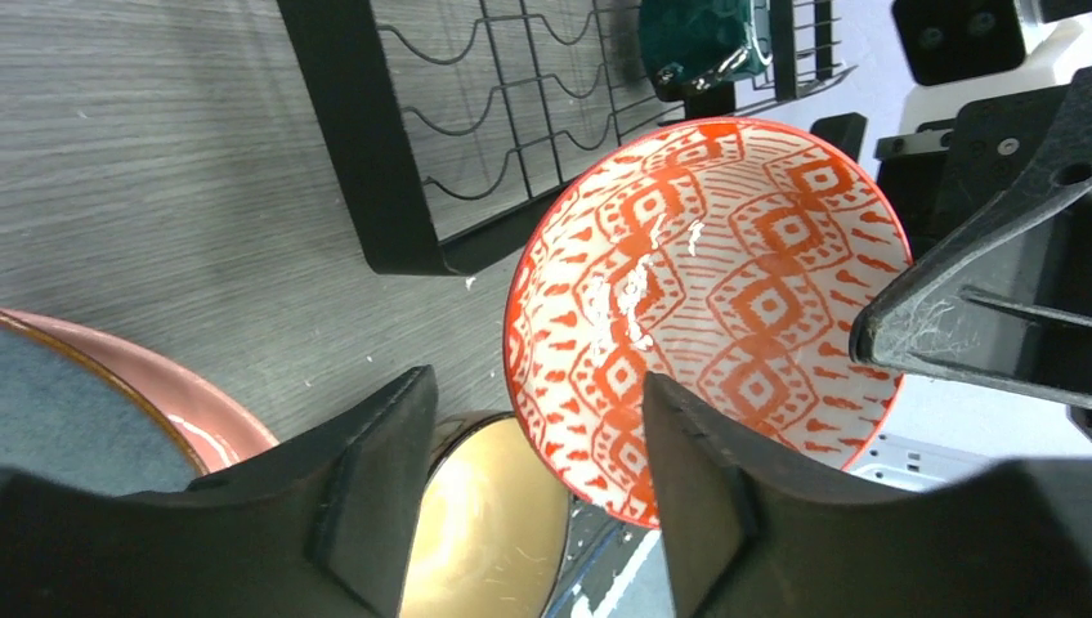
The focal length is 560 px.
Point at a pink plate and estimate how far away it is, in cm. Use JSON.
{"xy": [715, 251], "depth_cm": 17.9}
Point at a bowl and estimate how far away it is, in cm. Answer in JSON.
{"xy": [487, 554], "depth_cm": 30.9}
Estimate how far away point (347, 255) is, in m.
0.265
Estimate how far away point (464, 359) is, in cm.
33.3
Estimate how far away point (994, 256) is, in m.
0.154
